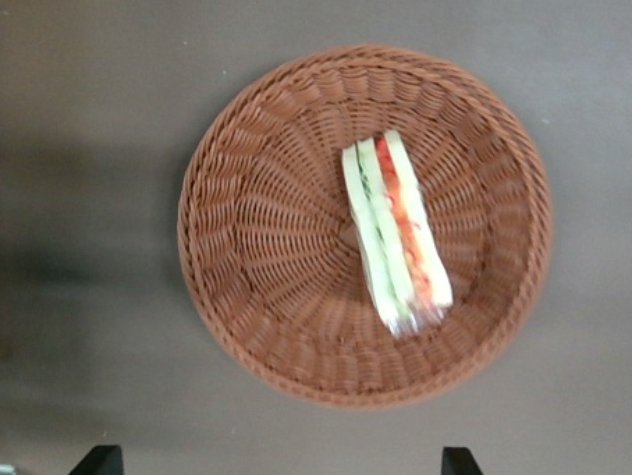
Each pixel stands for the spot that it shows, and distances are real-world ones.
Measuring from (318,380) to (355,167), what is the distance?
7.43 inches

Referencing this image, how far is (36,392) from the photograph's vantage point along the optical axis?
21.01 inches

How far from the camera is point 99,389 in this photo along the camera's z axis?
52.9cm

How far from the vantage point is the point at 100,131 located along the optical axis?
0.468 m

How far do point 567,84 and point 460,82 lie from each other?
10.9cm

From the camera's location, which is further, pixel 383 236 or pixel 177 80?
pixel 177 80

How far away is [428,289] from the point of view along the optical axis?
36.0cm

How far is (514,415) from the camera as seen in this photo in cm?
51.3

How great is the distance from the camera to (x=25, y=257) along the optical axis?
49.9 cm

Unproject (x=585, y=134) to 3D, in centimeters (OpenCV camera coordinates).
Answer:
(22.2, -8.4, 44.7)

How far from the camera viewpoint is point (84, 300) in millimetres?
507

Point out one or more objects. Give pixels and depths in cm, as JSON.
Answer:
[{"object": "sandwich", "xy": [396, 229], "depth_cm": 38.5}, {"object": "basket", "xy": [281, 233], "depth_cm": 46.9}]

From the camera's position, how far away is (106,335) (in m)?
0.514

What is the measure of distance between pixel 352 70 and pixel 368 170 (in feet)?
0.240

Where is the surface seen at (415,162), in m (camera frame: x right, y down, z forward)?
(0.081, -0.060, 0.444)

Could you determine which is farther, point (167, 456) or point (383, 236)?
point (167, 456)

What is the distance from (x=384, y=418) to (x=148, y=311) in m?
0.251

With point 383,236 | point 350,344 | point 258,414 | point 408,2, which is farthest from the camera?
point 258,414
